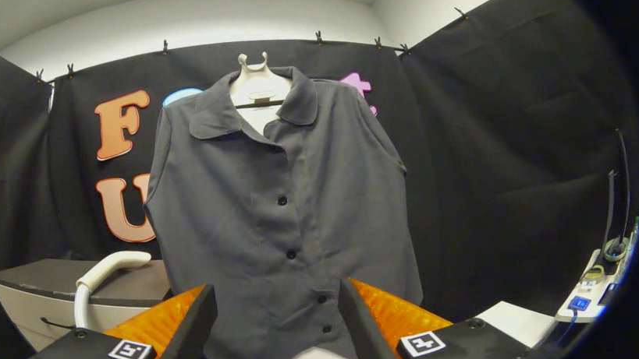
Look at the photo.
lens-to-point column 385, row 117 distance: 1.28 meters
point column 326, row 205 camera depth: 0.43 meters
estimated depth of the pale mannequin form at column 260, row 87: 0.47 meters
